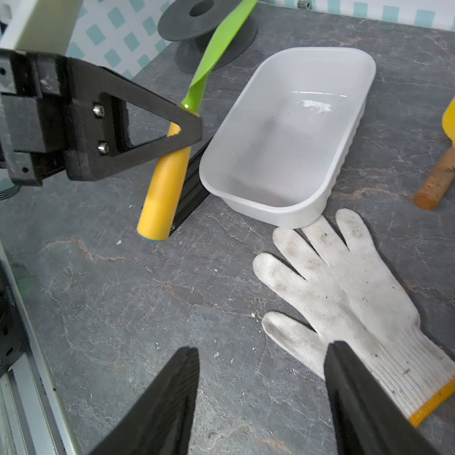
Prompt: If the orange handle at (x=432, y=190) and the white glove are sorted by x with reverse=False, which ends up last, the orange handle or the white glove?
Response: The orange handle

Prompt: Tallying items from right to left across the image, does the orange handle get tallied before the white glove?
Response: Yes

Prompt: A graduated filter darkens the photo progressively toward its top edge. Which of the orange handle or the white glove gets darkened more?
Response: The orange handle

